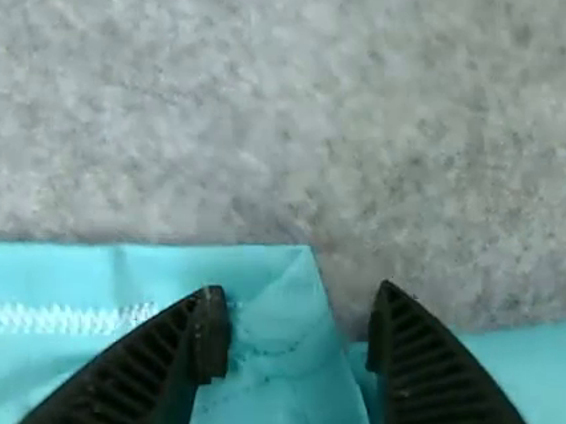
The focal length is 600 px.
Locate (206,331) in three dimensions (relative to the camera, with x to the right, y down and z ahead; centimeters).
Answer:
(-1.5, 2.3, 11.6)

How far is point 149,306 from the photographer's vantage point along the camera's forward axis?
0.396ft

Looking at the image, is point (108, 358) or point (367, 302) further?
point (367, 302)

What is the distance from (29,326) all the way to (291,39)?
7.7cm

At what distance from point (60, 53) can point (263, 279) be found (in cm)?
6.0

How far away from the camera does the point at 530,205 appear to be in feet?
0.459

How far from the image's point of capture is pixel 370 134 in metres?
0.129

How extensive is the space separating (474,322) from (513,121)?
4.6 cm

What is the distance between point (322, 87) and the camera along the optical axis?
12.5 cm

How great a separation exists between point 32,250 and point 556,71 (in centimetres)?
11.6

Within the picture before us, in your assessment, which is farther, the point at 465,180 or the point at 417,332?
the point at 465,180

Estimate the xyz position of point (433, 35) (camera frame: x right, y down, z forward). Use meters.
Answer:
(0.031, -0.037, 0.128)

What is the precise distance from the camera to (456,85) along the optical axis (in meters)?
0.131

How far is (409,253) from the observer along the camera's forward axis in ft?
0.448

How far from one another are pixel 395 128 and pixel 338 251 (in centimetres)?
2.9

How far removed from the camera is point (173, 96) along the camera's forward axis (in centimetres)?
11.9

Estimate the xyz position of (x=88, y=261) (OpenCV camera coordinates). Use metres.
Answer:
(-0.038, 0.010, 0.117)

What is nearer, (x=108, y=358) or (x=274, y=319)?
(x=108, y=358)

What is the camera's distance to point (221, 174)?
12.4 cm

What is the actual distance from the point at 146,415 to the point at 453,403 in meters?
0.047

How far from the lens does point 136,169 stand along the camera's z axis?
0.120m
